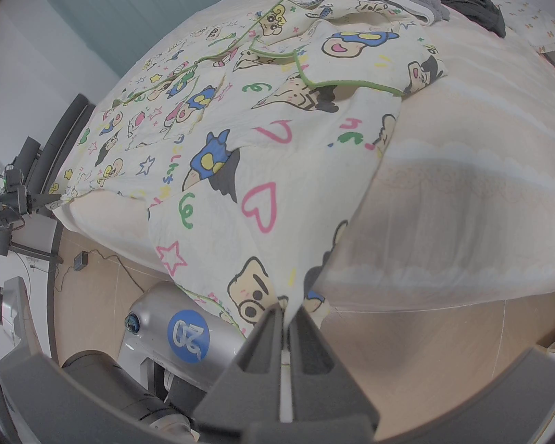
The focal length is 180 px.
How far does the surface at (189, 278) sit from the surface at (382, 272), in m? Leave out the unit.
0.120
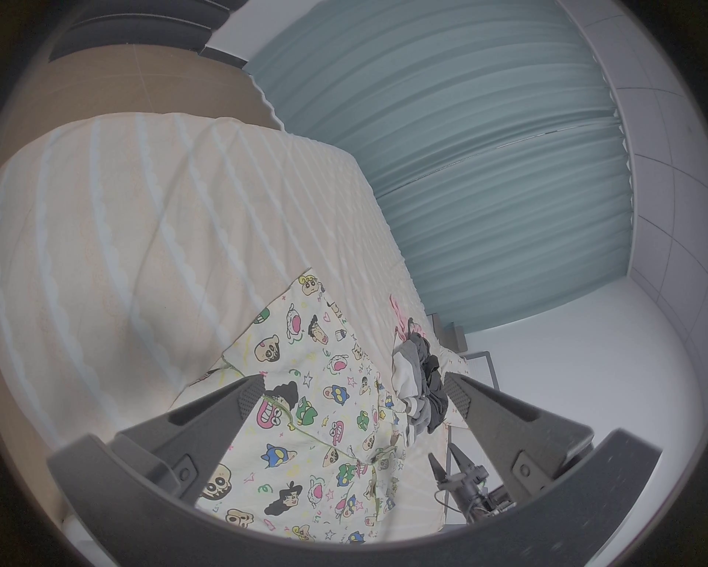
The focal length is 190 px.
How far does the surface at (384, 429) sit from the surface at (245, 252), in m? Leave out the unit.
0.527
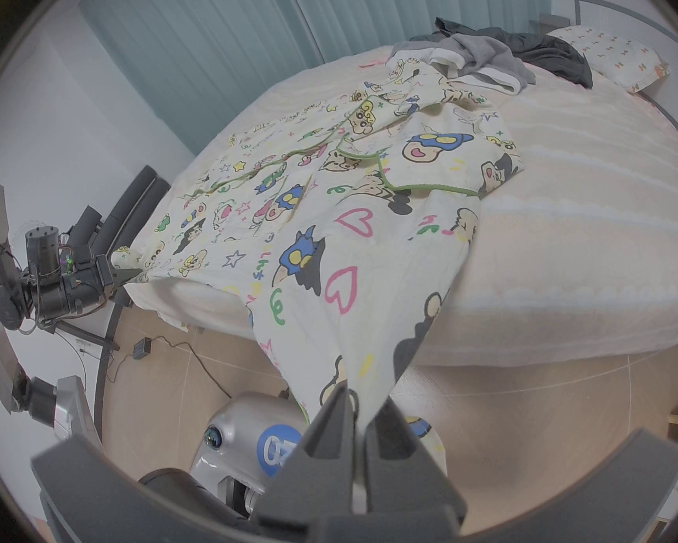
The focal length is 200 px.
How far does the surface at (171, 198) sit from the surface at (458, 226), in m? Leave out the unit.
0.740
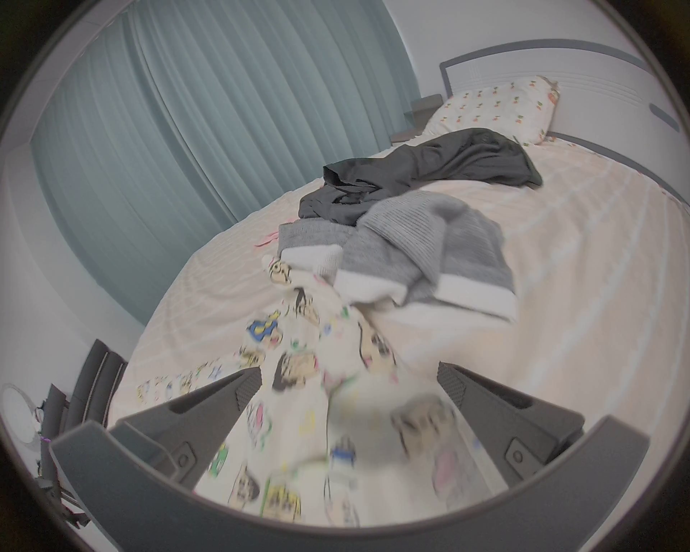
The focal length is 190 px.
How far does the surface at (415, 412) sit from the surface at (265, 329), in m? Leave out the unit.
0.199
